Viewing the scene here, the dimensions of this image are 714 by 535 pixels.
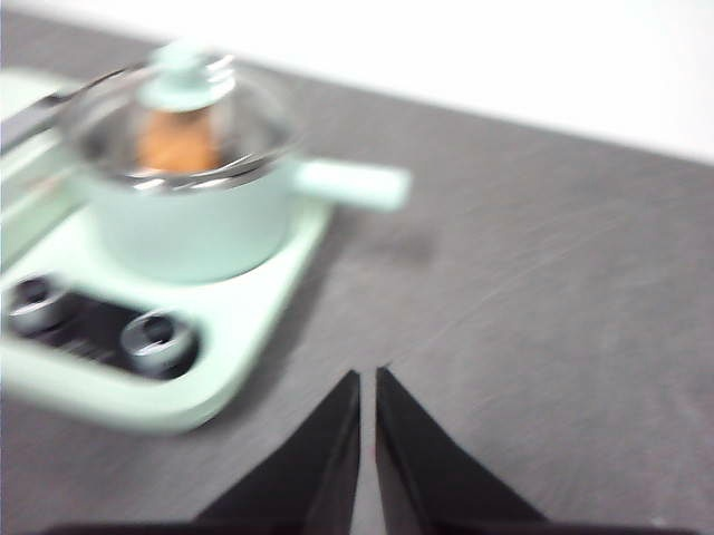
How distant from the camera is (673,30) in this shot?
609 millimetres

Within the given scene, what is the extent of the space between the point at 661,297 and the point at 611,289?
0.158ft

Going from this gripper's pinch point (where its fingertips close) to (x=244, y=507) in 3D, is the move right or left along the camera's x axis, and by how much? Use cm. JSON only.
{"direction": "left", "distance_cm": 1.8}

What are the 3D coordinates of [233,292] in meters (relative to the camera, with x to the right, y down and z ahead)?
(-0.095, 0.019, 0.359)

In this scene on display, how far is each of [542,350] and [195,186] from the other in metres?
0.30

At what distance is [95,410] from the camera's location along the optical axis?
0.30 meters

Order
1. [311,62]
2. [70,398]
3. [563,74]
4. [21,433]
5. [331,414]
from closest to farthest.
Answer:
[331,414]
[70,398]
[21,433]
[563,74]
[311,62]

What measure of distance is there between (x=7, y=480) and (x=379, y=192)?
11.81 inches

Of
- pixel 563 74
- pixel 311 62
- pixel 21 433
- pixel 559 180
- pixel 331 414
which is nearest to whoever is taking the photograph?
pixel 331 414

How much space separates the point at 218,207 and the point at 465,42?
19.95 inches

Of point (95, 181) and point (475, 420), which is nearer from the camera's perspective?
point (95, 181)

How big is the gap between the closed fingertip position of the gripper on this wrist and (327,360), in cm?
27.7

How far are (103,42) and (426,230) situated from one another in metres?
0.58

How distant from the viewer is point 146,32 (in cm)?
78.1

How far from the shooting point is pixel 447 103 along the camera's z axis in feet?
2.42

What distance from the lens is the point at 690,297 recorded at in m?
0.50

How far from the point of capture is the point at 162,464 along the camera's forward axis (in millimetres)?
323

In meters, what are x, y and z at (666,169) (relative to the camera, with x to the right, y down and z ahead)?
(0.397, -0.127, 0.669)

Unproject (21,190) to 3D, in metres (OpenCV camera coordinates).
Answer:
(-0.244, -0.054, 0.358)

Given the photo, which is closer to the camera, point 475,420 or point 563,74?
point 475,420

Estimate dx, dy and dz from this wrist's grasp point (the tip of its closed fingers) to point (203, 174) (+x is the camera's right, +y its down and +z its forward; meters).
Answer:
(-0.099, -0.085, 0.182)

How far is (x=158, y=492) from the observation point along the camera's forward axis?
0.31 m

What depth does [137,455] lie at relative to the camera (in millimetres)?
325

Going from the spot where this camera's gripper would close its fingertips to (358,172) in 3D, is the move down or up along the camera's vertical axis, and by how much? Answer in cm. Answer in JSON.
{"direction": "up", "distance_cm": 9.9}

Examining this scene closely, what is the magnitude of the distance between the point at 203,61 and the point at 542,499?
363 mm

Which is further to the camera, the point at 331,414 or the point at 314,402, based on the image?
the point at 314,402

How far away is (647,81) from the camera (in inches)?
25.80
